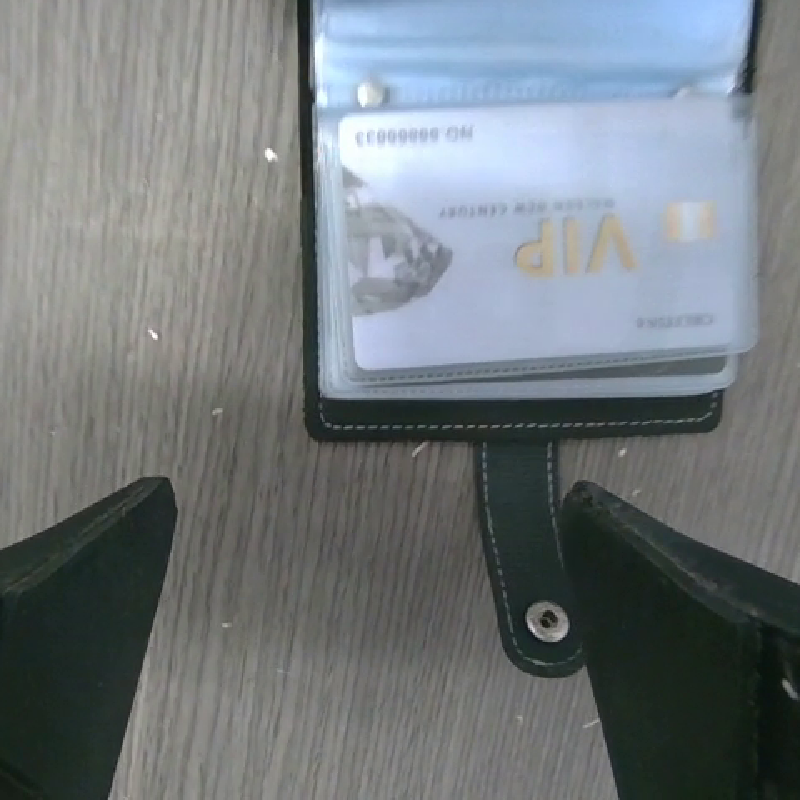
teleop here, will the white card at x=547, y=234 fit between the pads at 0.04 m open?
no
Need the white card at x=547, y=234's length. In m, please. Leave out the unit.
0.09
